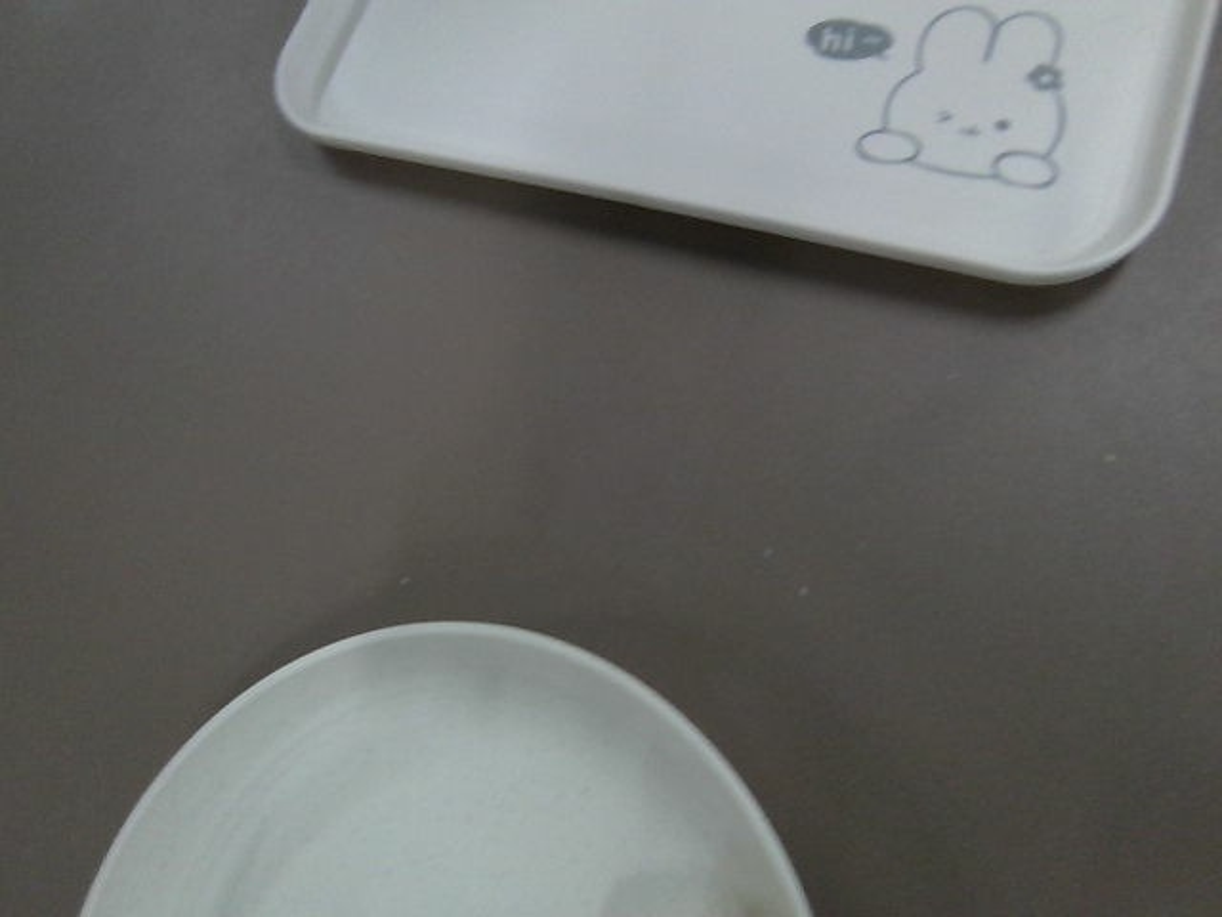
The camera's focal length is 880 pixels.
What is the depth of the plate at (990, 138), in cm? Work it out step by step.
True span ≈ 30.0 cm
Edges: (323, 141), (1184, 141)
Span in pixels = 1184 − 323 = 861 px
Distance = focal length × true span ÷ span in pixels = 880 × 30.0 ÷ 861 = 30.7 cm
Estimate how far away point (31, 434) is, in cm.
33.4
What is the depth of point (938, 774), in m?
0.23
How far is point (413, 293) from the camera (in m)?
0.32
